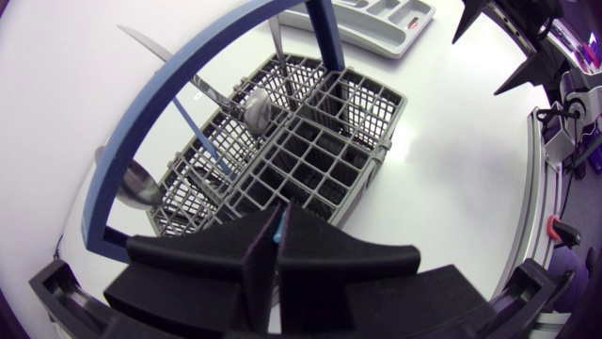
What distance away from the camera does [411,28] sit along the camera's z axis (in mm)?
360

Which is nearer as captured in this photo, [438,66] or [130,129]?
[130,129]

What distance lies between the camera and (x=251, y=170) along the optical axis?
15.4cm

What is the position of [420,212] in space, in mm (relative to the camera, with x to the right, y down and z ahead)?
(155, 71, 217)

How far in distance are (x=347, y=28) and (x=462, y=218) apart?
13.98 inches

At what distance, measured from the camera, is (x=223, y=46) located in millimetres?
82

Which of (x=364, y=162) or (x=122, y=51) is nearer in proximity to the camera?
(x=364, y=162)

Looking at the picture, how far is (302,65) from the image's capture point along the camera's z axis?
201 mm

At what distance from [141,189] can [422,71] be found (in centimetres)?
41.5

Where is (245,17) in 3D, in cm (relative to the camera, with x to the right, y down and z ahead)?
(-2.1, -6.3, 8.2)

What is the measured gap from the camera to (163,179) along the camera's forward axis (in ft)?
0.568

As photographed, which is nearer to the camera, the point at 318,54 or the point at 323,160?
the point at 323,160

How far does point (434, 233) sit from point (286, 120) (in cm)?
21.5

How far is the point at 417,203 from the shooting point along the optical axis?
223mm

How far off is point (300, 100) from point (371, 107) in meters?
0.058

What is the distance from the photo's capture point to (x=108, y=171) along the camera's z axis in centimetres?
6.3

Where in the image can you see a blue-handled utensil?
[280, 232]

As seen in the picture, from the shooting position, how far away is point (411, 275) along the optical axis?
3.8cm
